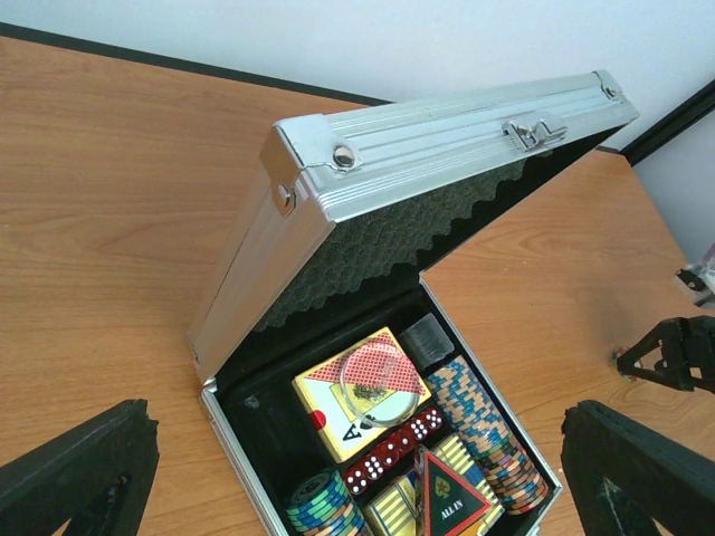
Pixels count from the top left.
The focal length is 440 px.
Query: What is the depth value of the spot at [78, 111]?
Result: ~36.7 cm
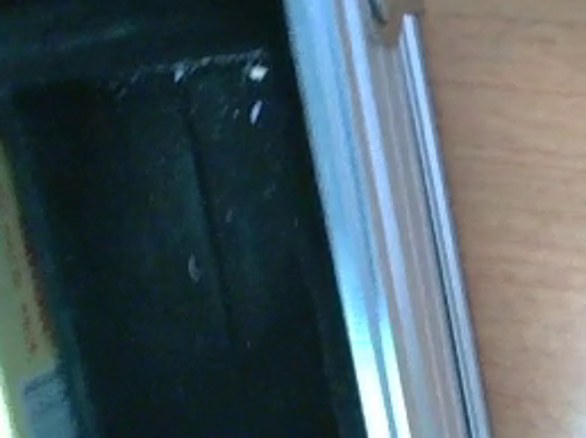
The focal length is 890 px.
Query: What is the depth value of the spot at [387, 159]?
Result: ~9.1 cm
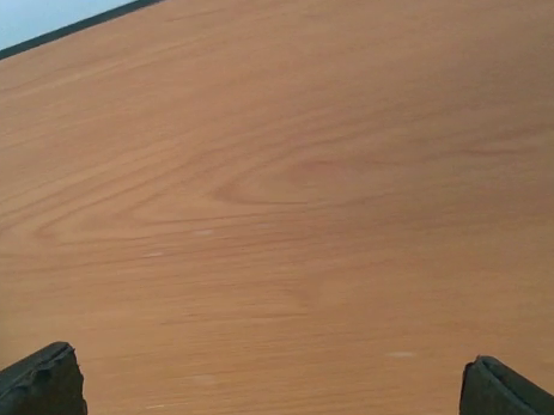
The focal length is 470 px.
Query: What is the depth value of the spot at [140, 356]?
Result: ~26.6 cm
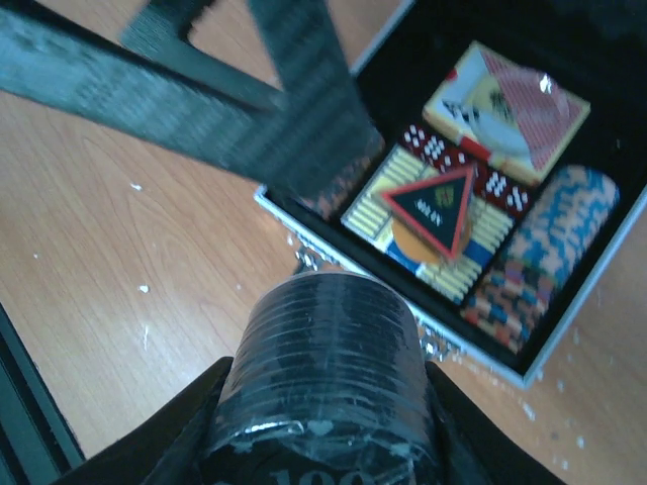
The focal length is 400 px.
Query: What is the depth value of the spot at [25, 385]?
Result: ~28.5 cm
